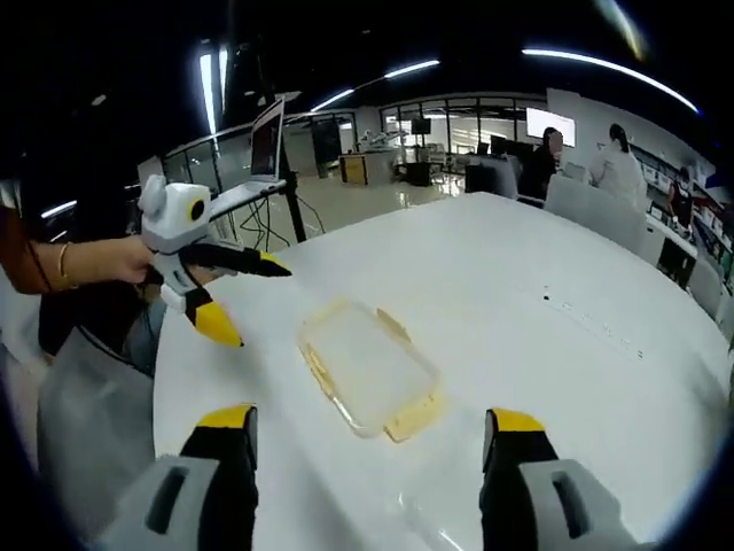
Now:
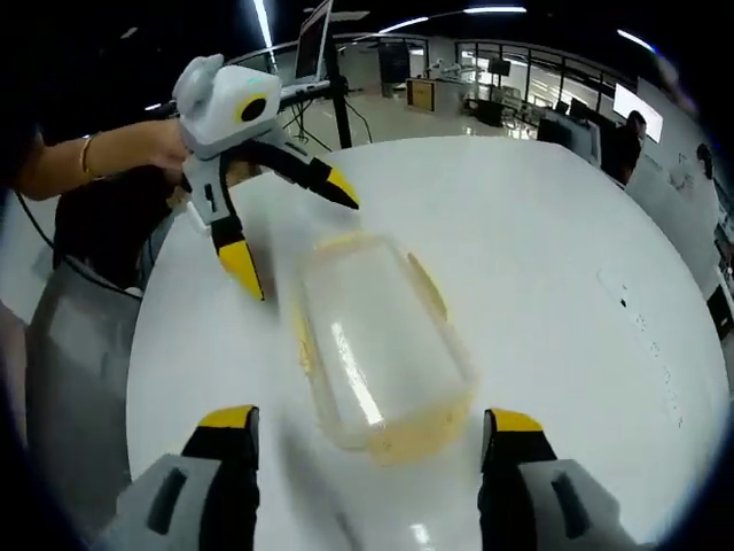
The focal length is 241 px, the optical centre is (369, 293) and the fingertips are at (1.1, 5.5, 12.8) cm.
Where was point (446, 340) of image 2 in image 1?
[414, 356]
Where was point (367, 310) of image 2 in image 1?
[355, 350]
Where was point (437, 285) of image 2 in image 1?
[401, 323]
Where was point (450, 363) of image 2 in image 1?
[420, 369]
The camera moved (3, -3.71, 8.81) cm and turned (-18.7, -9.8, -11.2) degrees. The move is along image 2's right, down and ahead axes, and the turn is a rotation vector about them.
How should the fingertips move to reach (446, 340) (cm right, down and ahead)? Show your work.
Match in image 1: (414, 356)
Lens distortion: small
With the camera's turn undone = (414, 356) rotated by (18.7, 9.8, 11.2) degrees = (450, 289)
Parallax in y = 289 − 340 = -51 px
Pixels from centre = 289 − 293 = -4 px
Depth = (focal length × move down − pixels from centre × move ahead) ÷ parallax = (241 × (-3.71) − (-4) × 8.81) ÷ (-51) = (-894.11 − (-35.24)) ÷ (-51) = -858.87 ÷ (-51) = 16.8 cm
Right of the camera ≈ 5.7 cm
Down from the camera ≈ 3.4 cm
Offset = (right, down, depth) − fingertips = (5.7, 3.4, 16.8) − (1.1, 5.5, 12.8) = (4.6, -2.1, 4.0) cm
Would closing now pinch that exact spot? no
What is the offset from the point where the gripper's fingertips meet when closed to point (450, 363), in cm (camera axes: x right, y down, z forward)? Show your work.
Match in image 1: (420, 369)
Lens distortion: small
With the camera's turn undone = (420, 369) rotated by (18.7, 9.8, 11.2) degrees = (453, 302)
Parallax in y = 302 − 363 = -61 px
Pixels from centre = 302 − 293 = 9 px
Depth = (focal length × move down − pixels from centre × move ahead) ÷ parallax = (241 × (-3.71) − 9 × 8.81) ÷ (-61) = (-894.11 − 79.29) ÷ (-61) = -973.4 ÷ (-61) = 16.0 cm
Right of the camera ≈ 5.8 cm
Down from the camera ≈ 4.9 cm
Offset = (right, down, depth) − fingertips = (5.8, 4.9, 16.0) − (1.1, 5.5, 12.8) = (4.7, -0.6, 3.2) cm
Would closing now pinch that exact spot? no
